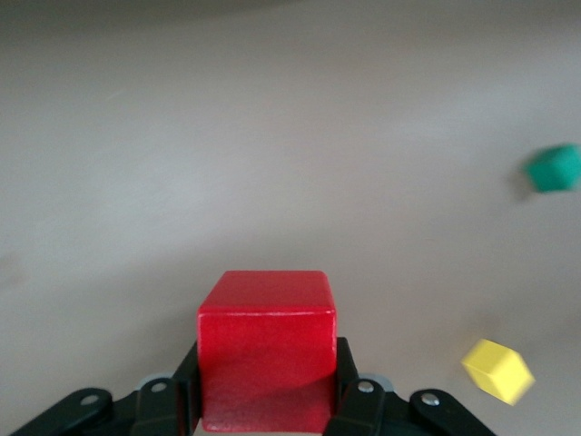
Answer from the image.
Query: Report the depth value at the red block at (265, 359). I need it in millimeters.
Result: about 124 mm
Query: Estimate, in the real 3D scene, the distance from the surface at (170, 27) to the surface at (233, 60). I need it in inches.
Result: about 2.8 in
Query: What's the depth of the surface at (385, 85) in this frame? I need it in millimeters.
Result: about 454 mm
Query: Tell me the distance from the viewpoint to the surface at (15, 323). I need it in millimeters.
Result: about 324 mm
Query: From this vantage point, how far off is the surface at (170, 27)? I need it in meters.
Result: about 0.371 m
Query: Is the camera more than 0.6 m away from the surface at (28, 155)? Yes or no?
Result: no
